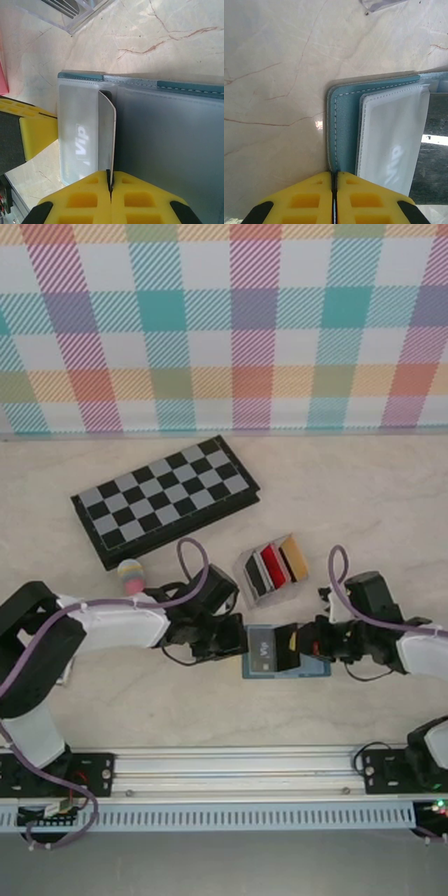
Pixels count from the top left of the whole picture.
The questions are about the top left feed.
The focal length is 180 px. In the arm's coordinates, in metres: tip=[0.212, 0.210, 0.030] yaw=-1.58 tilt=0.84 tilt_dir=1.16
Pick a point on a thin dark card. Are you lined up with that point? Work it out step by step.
Thin dark card: pixel (108, 135)
Spot straight below the gripper: (135, 168)
Offset right in the picture ~ -0.016 m
Offset up in the picture ~ 0.019 m
Picture right, in the arm's axes = (cos(yaw), sin(yaw)) = (cos(-1.58), sin(-1.58)) = (-0.009, -1.000)
Picture up, in the arm's axes = (-sin(yaw), cos(yaw)) = (1.000, -0.009)
Move = offset right * picture right + offset up * picture up = -0.016 * (-0.009, -1.000) + 0.019 * (1.000, -0.009) = (0.019, 0.016) m
Target = tip + move = (0.212, 0.210) + (0.019, 0.016) = (0.231, 0.226) m
Length of the move = sqrt(0.019**2 + 0.016**2) = 0.025 m
Lined up (within 0.02 m)? 0.025 >= 0.02, so no
